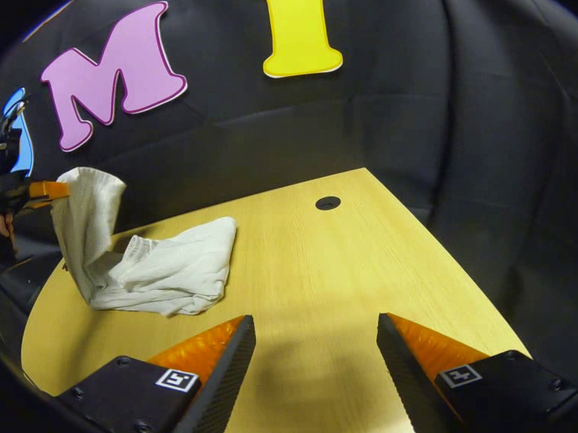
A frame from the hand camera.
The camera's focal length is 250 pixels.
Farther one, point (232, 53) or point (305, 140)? point (305, 140)
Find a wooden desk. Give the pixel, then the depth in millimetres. (305, 276), 363 millimeters
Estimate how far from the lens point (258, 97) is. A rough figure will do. 448 millimeters
